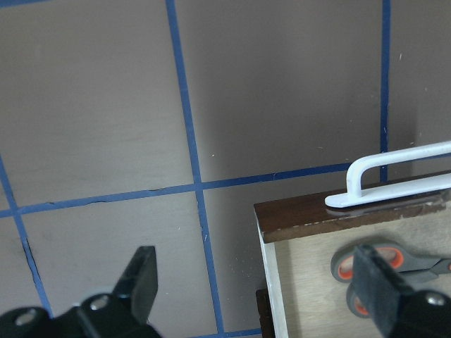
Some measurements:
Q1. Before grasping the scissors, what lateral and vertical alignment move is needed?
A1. Right by 169 millimeters; down by 92 millimeters

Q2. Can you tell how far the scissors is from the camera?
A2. 321 millimeters

